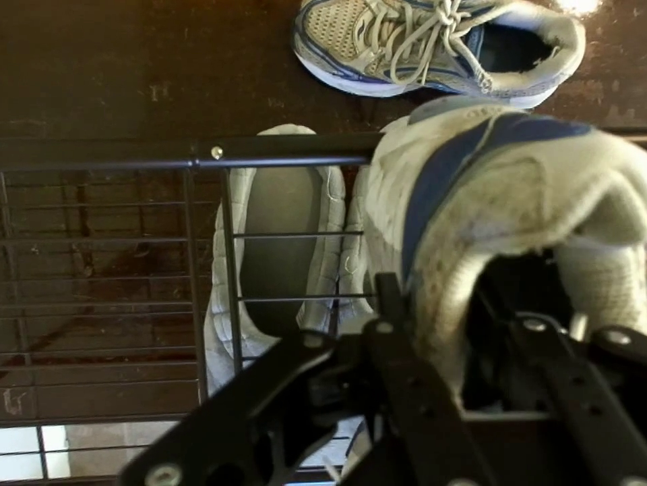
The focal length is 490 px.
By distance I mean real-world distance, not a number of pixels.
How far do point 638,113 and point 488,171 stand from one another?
52.3 cm

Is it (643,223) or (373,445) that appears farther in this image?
(643,223)

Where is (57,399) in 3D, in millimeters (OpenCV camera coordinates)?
(-304, 180, 580)

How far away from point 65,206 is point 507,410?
536mm

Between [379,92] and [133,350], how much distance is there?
0.393 m

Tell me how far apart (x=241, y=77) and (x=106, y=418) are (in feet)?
1.366

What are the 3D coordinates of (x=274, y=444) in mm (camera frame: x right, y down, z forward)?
(-10, 42, 102)

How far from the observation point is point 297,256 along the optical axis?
1.213 ft

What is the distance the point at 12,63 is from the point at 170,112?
0.160m

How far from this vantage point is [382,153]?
0.616 feet

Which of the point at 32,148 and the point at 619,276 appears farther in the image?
the point at 32,148

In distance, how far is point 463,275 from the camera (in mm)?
131

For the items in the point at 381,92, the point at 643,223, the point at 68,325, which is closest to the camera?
the point at 643,223

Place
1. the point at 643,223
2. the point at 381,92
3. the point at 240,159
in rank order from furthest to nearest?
the point at 381,92 → the point at 240,159 → the point at 643,223

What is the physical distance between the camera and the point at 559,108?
532 millimetres

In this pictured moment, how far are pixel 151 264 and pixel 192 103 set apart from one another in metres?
0.181

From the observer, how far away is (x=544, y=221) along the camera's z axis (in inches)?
4.38

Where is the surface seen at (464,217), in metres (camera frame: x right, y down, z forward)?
(0.037, -0.007, 0.128)

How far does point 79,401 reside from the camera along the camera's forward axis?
0.583 m

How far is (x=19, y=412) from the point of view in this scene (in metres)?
0.582

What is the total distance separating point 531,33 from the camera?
44.5 cm

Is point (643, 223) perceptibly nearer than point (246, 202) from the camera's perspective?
Yes

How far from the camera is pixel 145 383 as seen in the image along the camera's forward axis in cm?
57.7
